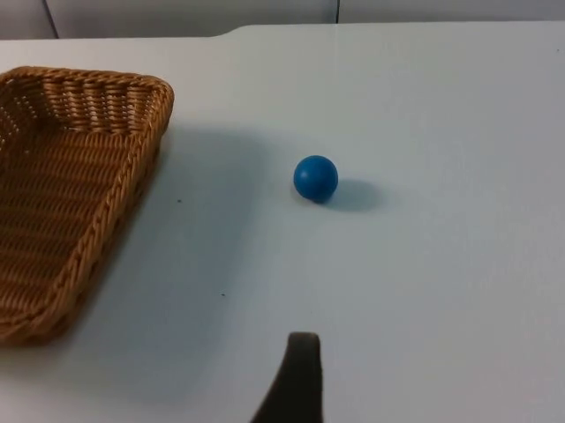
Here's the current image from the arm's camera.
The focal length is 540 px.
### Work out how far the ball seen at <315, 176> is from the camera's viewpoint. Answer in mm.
496

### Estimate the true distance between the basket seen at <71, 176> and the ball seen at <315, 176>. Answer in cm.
24.2

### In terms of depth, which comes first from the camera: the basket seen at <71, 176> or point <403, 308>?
point <403, 308>

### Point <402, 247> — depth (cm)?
48.9

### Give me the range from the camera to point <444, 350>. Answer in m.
0.421

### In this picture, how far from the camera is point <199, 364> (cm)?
41.6

